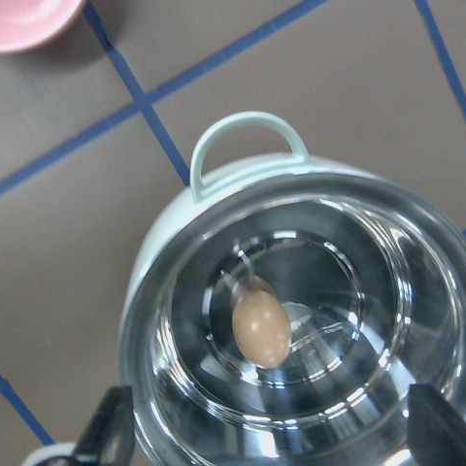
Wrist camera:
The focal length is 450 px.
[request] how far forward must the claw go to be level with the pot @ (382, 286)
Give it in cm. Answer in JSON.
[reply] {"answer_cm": 19.8}
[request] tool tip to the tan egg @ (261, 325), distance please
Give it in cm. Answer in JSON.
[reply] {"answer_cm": 16.6}
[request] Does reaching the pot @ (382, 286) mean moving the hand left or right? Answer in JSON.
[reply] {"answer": "right"}
